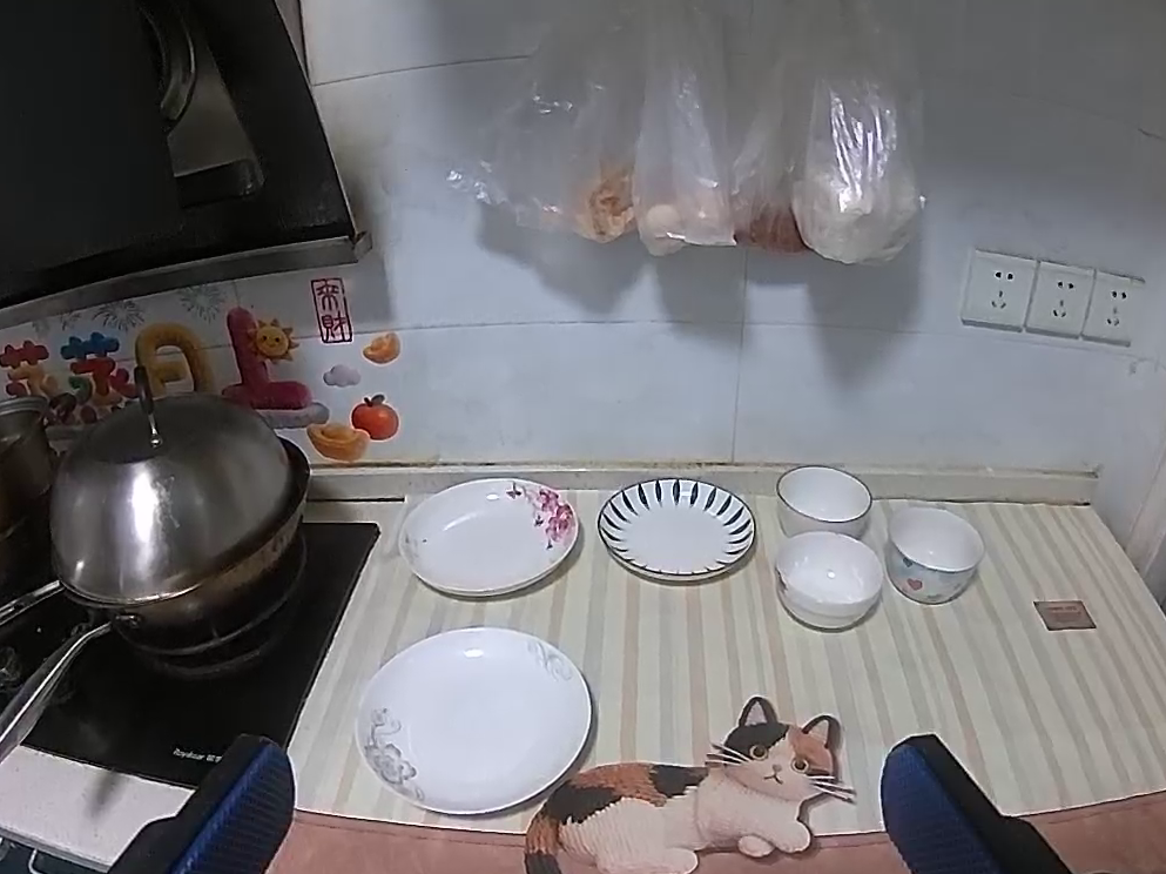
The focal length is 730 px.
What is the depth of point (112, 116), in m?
0.453
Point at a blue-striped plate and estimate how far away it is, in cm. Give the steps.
Location: (676, 530)
Endpoints: (598, 530), (756, 530)
Size in the image = 756 − 598 = 158 px
Real size ≈ 19.7 cm
Distance from the camera = focal length × real size ÷ size in the image = 730 × 19.7 ÷ 158 = 91.0 cm
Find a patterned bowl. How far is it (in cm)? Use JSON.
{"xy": [935, 553], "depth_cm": 80.9}
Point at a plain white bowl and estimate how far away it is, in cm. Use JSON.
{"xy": [829, 579], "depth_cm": 79.8}
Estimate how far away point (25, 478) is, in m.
0.738
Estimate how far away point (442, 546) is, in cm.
90.4
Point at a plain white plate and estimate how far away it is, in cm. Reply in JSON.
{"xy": [474, 717], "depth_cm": 69.8}
